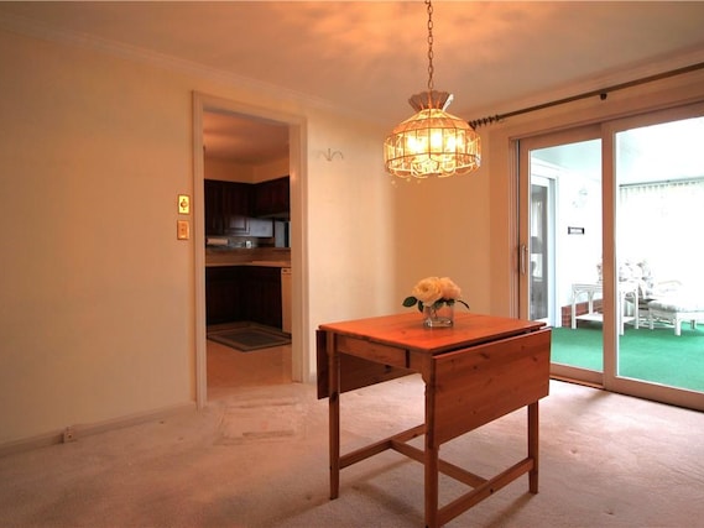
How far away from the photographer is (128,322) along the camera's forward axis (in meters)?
2.53

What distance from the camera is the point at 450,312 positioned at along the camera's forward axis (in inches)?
71.9

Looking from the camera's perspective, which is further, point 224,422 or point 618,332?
point 618,332

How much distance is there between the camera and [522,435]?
2347 mm

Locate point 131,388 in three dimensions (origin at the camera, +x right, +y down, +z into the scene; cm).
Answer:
(-130, 74, 255)

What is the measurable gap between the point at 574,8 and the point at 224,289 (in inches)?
187

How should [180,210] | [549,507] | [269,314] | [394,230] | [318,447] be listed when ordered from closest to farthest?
[549,507]
[318,447]
[180,210]
[394,230]
[269,314]

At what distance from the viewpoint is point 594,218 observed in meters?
3.24

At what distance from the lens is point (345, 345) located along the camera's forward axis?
1.73 metres

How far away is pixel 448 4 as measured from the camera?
2.08 metres

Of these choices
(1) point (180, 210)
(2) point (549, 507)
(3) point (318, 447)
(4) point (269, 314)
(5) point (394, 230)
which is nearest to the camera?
(2) point (549, 507)

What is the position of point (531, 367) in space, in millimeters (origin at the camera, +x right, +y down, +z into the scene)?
(739, 428, 1778)

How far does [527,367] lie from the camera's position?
5.77ft

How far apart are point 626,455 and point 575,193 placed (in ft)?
6.76

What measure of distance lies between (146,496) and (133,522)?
0.18 metres

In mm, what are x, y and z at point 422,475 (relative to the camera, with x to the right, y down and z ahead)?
(319, 960, 1955)

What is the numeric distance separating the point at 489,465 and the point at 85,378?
2.18 m

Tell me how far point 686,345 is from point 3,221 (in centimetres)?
464

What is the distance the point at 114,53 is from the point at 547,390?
288 cm

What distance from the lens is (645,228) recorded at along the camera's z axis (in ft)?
9.81

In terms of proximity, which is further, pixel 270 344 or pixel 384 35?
pixel 270 344

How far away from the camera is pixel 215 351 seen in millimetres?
4349

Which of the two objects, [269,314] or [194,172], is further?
[269,314]
